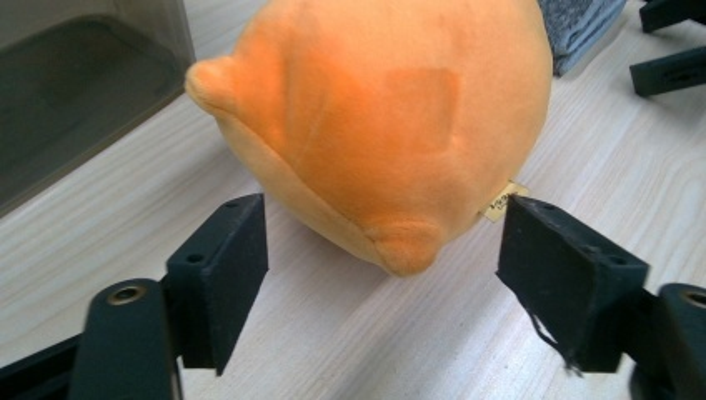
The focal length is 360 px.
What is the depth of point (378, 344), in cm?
15.7
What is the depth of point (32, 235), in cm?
17.3
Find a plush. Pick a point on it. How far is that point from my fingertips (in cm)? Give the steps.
Where the fingertips would meet: pixel (385, 220), depth ≈ 11.2 cm
Plush: pixel (375, 117), depth ≈ 11.0 cm
Ahead = object depth - fingertip depth = 11.0 - 11.2 = -0.2 cm
Right of the fingertips ≈ -0.3 cm
Down from the fingertips ≈ -3.2 cm
Straight-line distance = √(ahead² + right² + down²) = √((-0.2)² + (-0.3)² + (-3.2)²) = 3.2 cm
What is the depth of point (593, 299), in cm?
6.8
